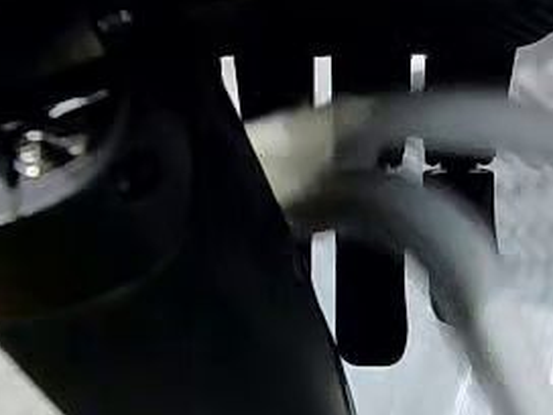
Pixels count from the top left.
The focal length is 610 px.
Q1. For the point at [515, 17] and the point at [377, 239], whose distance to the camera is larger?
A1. The point at [377, 239].

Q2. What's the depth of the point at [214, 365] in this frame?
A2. 7.1cm.

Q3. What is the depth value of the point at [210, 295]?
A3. 6.7cm.

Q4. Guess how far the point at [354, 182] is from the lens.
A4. 9.6cm.

